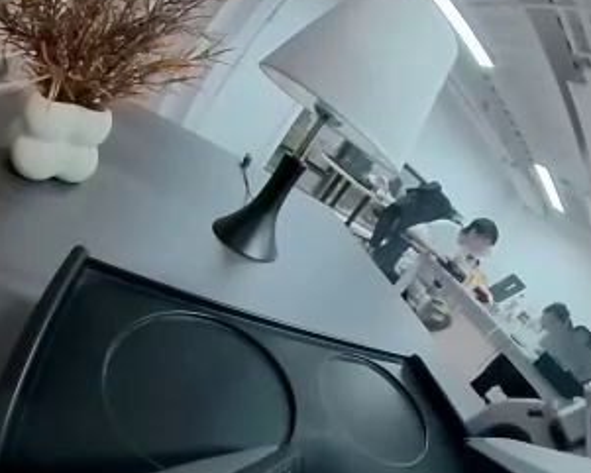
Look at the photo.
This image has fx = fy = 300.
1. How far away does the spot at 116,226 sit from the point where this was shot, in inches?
11.7 inches.
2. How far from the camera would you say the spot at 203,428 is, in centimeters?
11.2 centimeters.
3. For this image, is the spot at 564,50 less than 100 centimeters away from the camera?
No.
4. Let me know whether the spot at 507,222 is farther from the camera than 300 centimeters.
Yes.
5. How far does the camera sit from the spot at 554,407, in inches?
5.6 inches.
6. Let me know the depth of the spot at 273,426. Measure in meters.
0.121 meters.
